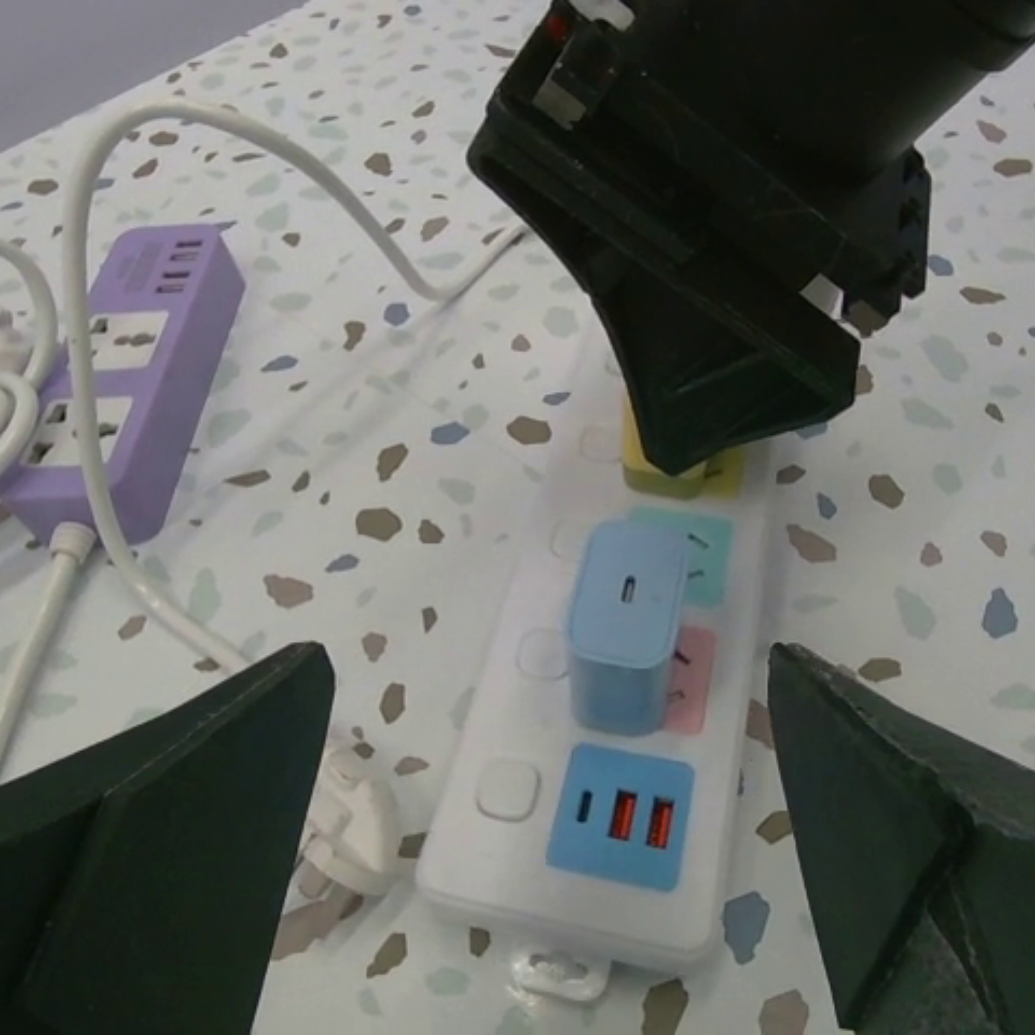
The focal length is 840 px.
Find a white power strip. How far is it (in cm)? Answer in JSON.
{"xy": [486, 872], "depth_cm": 21.2}
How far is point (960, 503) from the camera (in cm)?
31.0
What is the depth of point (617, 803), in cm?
22.1
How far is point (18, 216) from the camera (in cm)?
44.7
